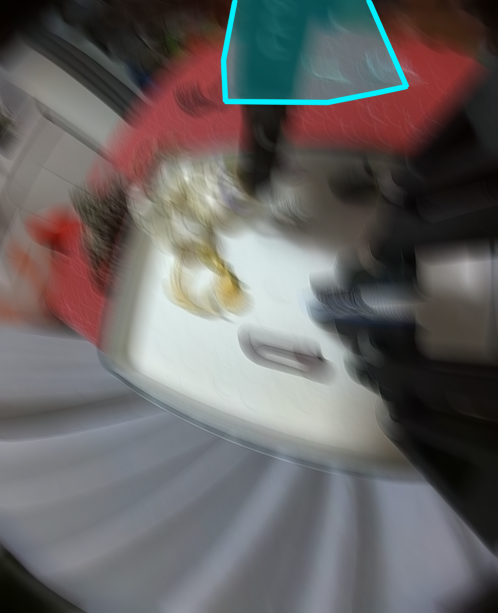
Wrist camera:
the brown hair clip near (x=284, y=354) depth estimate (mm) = 157
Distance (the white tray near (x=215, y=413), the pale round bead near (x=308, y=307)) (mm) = 99
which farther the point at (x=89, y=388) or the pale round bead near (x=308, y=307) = point at (x=89, y=388)
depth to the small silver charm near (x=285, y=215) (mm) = 171
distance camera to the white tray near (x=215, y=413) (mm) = 153
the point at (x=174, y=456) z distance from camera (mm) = 286
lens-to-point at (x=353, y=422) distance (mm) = 137
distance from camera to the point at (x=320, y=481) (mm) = 344
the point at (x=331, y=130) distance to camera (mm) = 176
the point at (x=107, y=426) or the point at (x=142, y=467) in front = point at (x=142, y=467)
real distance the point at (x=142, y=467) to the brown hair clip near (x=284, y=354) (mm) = 263
